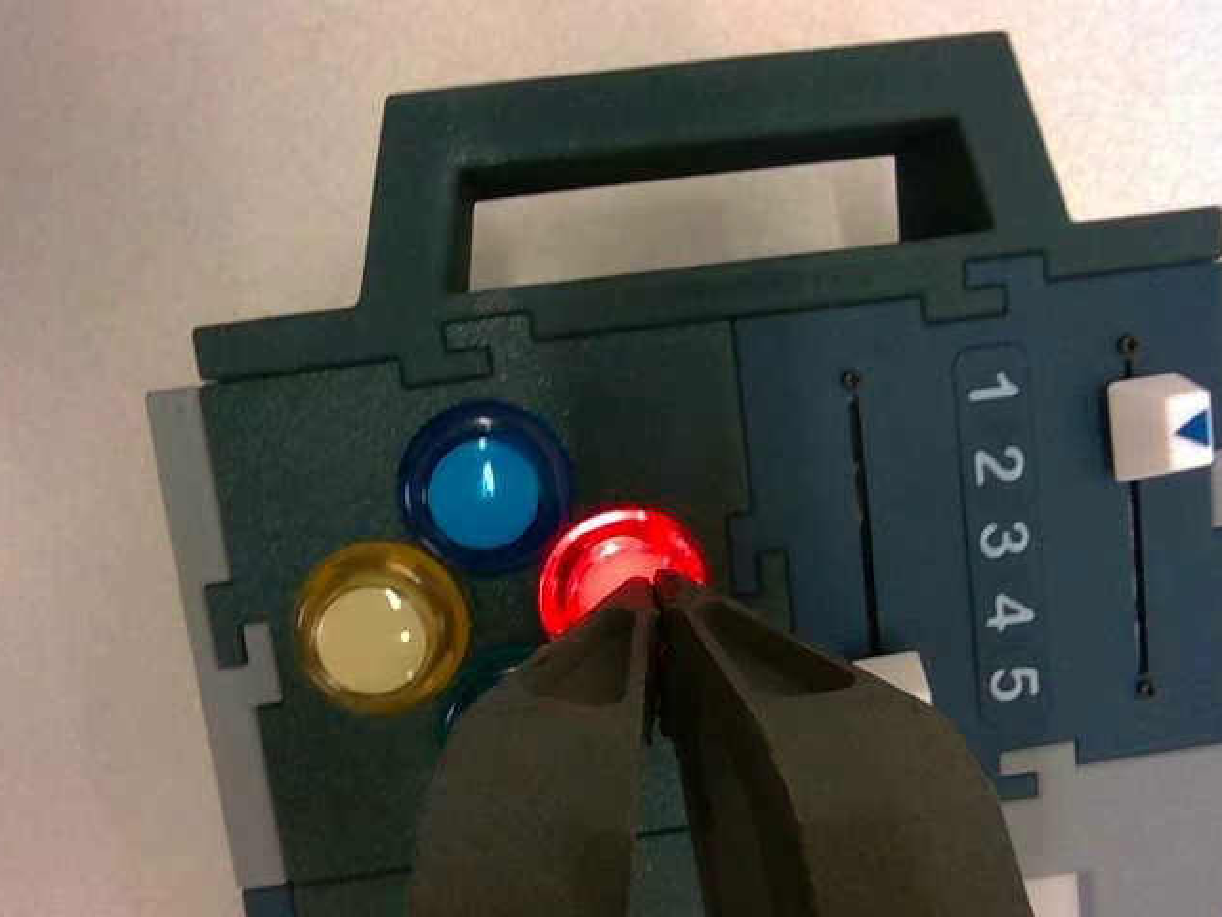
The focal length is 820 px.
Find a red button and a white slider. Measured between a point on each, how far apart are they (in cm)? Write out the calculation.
Red button: pixel (598, 554), depth ≈ 15.3 cm
White slider: pixel (1163, 426), depth ≈ 14.9 cm
Offset across the image ≈ 10.7 cm
Depth offset = 15.3 - 14.9 = 0.4 cm
Straight-line distance = sqrt(offset across the image^2 + depth offset^2) = sqrt(10.7^2 + 0.4^2) = 10.7 cm
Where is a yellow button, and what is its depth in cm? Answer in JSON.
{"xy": [380, 619], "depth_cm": 14.9}
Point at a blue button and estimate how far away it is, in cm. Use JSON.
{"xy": [484, 488], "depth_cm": 14.7}
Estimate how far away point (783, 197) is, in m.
0.242
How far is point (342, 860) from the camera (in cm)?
16.2
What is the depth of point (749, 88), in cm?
15.1
